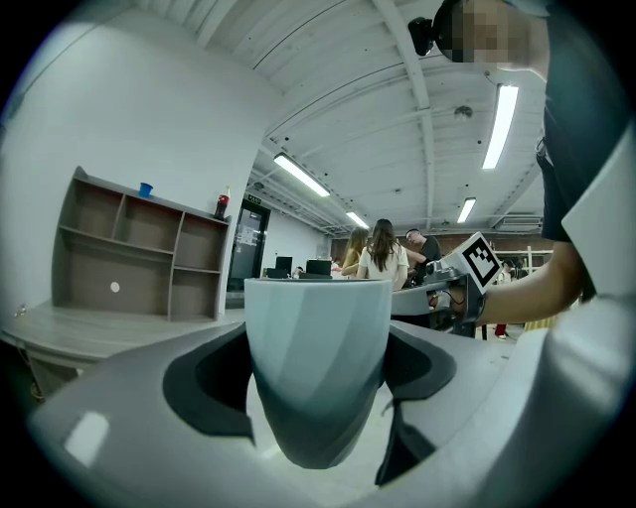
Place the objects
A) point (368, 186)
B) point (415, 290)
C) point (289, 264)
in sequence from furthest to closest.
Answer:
point (289, 264) > point (368, 186) > point (415, 290)

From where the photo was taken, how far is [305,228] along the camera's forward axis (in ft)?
16.88

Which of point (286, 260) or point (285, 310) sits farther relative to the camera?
point (286, 260)

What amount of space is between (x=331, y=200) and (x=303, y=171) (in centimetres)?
151.0

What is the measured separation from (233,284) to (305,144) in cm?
335.2

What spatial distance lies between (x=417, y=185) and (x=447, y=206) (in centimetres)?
131.4

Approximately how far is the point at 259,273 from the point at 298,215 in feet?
6.73

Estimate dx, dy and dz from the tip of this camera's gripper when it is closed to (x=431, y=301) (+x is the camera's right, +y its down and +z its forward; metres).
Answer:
(0.139, 0.011, 0.052)

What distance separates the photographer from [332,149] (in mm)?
2105

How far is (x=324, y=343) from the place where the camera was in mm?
50

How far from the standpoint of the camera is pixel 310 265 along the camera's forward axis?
10.335 ft

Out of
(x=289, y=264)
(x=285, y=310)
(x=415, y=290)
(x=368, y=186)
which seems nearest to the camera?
(x=285, y=310)

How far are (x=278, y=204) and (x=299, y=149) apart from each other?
209.1 centimetres

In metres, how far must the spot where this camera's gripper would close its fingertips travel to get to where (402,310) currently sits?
0.12

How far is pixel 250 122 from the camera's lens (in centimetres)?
93.8

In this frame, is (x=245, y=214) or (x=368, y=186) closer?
(x=368, y=186)

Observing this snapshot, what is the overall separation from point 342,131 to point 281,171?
1406mm

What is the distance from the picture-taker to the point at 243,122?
35.11 inches

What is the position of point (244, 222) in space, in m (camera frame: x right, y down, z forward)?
(-1.864, -0.735, 3.593)

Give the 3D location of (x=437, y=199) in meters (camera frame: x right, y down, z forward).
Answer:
(2.770, -1.191, 2.827)

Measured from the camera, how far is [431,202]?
277.9cm

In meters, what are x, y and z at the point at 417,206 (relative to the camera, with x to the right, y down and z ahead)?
(2.550, -1.136, 3.331)

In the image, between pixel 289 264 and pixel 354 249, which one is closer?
pixel 354 249

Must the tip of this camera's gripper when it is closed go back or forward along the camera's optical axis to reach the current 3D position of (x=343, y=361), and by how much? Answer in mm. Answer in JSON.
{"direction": "back", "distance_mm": 58}

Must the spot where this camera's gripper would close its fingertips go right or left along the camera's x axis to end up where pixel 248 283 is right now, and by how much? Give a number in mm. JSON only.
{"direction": "left", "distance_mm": 38}

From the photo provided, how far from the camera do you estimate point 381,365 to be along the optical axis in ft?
0.20

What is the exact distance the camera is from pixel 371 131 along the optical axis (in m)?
1.65
